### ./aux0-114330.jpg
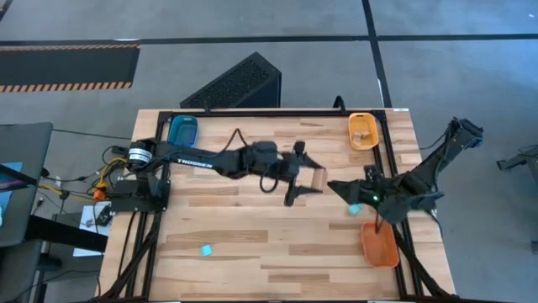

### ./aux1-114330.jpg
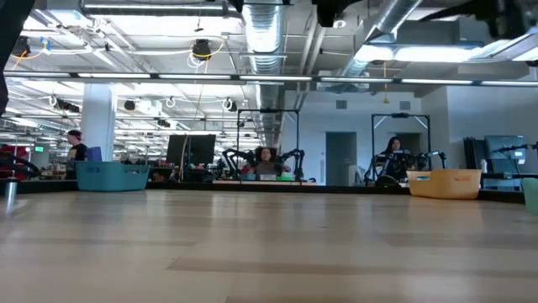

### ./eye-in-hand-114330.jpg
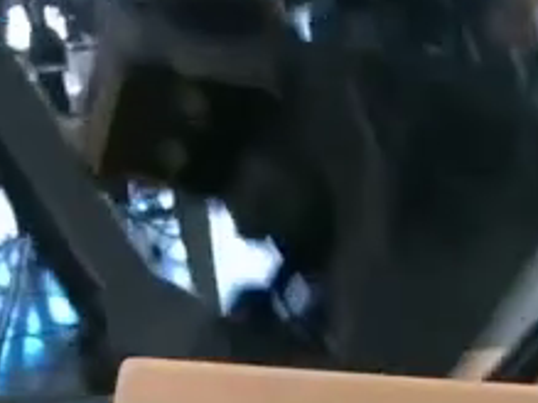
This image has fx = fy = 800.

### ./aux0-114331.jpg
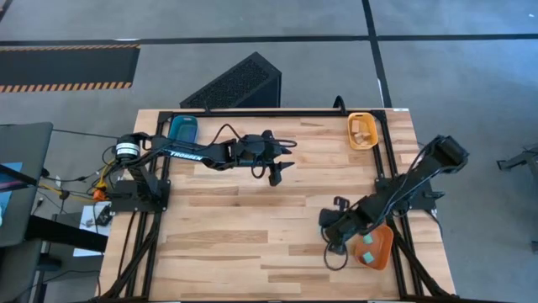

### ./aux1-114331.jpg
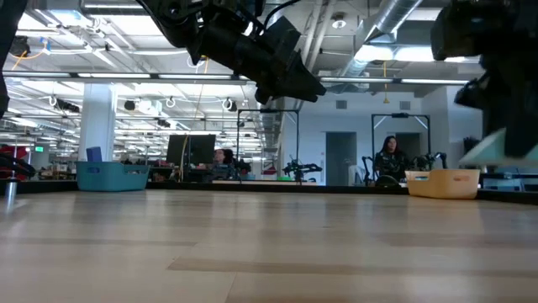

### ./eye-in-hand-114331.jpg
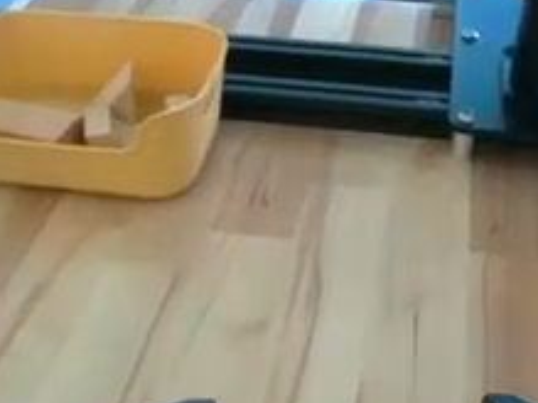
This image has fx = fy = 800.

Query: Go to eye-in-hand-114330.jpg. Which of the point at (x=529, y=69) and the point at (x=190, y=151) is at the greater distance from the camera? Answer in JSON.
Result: {"answer": "point at (x=190, y=151)"}
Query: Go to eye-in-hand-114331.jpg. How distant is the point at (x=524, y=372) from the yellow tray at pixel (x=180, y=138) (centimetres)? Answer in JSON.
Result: {"answer_cm": 20.4}
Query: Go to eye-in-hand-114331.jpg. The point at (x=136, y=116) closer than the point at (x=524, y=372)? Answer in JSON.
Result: {"answer": false}
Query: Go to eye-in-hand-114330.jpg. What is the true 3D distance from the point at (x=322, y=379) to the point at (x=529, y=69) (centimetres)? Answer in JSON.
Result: {"answer_cm": 9.1}
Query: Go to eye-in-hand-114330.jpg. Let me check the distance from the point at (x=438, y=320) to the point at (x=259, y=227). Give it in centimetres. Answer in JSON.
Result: {"answer_cm": 7.9}
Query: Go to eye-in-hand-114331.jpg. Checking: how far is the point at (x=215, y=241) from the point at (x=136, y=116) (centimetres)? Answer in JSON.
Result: {"answer_cm": 10.9}
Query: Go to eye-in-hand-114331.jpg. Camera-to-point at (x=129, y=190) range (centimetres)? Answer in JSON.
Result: {"answer_cm": 43.0}
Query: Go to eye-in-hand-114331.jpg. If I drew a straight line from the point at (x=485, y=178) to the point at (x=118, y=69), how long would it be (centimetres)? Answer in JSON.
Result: {"answer_cm": 22.1}
